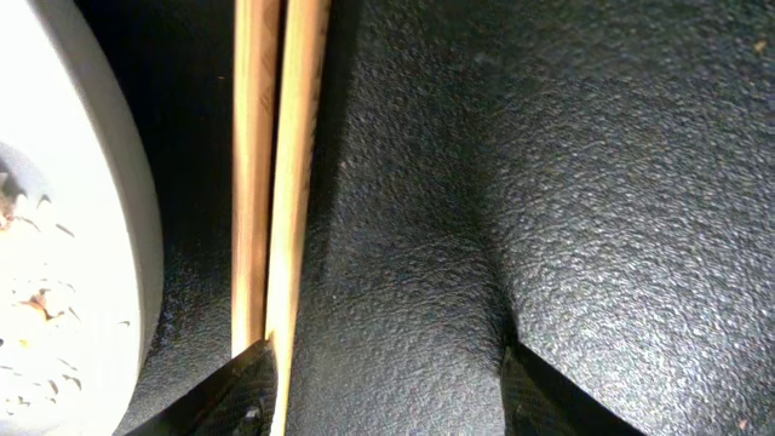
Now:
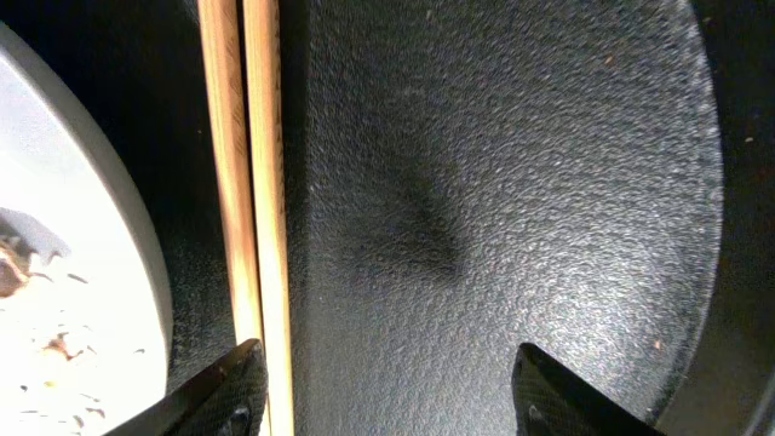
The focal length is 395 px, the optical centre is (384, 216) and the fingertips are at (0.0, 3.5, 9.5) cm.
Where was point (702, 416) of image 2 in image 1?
out of view
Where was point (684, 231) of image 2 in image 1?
out of view
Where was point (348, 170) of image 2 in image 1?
[390, 148]
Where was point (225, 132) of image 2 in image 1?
[251, 78]
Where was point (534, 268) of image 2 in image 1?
[600, 303]
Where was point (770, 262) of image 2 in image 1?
out of view
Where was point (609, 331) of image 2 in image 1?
[681, 396]
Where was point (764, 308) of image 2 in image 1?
out of view
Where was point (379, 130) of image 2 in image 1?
[436, 103]
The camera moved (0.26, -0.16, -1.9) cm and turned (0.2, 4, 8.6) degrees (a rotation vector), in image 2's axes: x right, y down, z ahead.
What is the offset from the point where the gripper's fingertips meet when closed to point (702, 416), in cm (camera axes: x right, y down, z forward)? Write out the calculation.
In image 1: out of view, so can't triangulate
Depth ≈ 12.1 cm
Right of the camera ≈ 9.9 cm
Down from the camera ≈ 6.2 cm
Offset = (right, down, depth) − fingertips = (9.9, 6.2, 12.1) − (0.0, 3.5, 9.5) = (9.9, 2.7, 2.6) cm
Is that point where the fingertips would close? no
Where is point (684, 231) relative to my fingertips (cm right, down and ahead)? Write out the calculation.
In image 1: out of view, so can't triangulate
Depth ≈ 10.6 cm
Right of the camera = (x − centre x) × depth ÷ focal length = (684 − 384) × 10.6 ÷ 395 = 8.1 cm
Down from the camera = (y − centre y) × depth ÷ focal length = (231 − 216) × 10.6 ÷ 395 = 0.4 cm
Offset = (right, down, depth) − fingertips = (8.1, 0.4, 10.6) − (0.0, 3.5, 9.5) = (8.1, -3.1, 1.1) cm
Is that point where the fingertips would close? no
